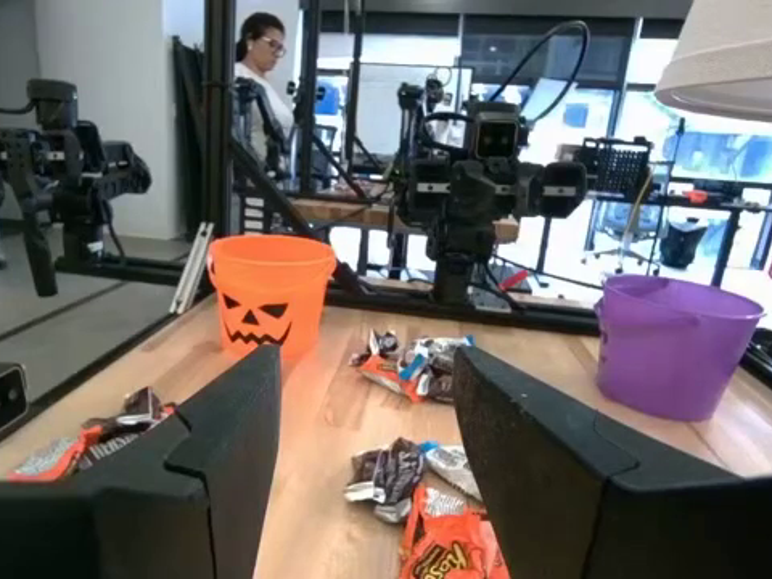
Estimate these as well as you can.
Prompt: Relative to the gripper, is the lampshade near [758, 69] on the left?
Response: Nope

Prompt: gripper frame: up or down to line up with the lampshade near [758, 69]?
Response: You'd move up.

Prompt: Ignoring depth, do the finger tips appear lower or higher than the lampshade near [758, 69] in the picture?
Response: The finger tips are lower in the picture.

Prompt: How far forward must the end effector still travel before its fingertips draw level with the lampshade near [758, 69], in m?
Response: Around 0.129 m to go.

